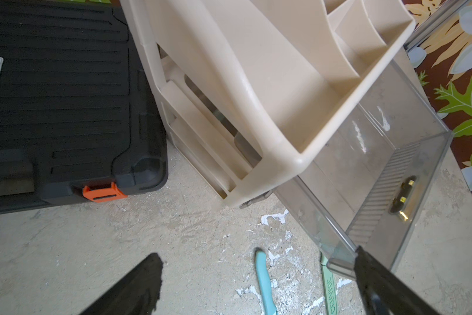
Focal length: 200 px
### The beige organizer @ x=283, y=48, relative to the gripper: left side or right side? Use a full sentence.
To center on the beige organizer @ x=283, y=48, the arm must translate right.

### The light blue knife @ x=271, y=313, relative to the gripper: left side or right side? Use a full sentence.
To center on the light blue knife @ x=271, y=313, the arm must translate right.

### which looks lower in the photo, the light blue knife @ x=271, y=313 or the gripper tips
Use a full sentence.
In the photo, the light blue knife @ x=271, y=313 appears lower than the gripper tips.

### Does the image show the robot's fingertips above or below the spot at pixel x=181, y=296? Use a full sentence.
The robot's fingertips appear above the spot at pixel x=181, y=296 in the image.

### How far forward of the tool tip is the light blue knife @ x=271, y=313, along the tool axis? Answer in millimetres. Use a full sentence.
Only counting the approach direction, the light blue knife @ x=271, y=313 is forward of the fingertip plane by 102 millimetres.

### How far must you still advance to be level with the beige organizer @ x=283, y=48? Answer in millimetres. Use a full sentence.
Counting only the direction the gripper points, the beige organizer @ x=283, y=48 is ahead of the jaw tips by 118 millimetres.

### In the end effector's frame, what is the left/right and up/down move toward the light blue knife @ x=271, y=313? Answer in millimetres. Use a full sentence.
The sideways and vertical offset from the gripper's axis to the light blue knife @ x=271, y=313 is 17 millimetres to the right and 253 millimetres down.

